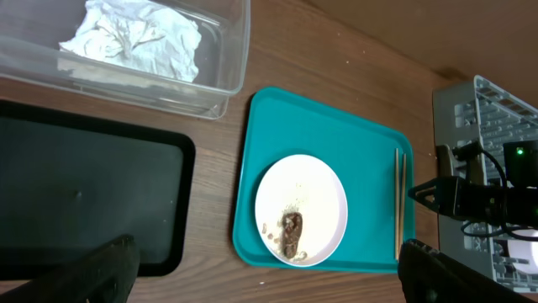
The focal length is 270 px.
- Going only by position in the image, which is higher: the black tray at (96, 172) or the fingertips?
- the black tray at (96, 172)
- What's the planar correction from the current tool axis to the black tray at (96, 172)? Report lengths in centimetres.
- 22.8 cm to the left and 10.9 cm down
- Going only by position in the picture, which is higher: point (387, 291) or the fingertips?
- the fingertips
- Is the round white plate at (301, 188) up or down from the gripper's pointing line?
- down
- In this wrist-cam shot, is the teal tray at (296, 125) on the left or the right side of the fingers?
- right
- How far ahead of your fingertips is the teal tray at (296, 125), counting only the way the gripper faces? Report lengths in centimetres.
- 41.1 cm
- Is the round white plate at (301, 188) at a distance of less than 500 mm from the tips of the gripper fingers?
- yes
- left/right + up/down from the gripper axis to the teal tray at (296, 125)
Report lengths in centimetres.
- 4.9 cm to the right and 10.9 cm down
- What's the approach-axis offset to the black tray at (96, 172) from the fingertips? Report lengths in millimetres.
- 236 mm
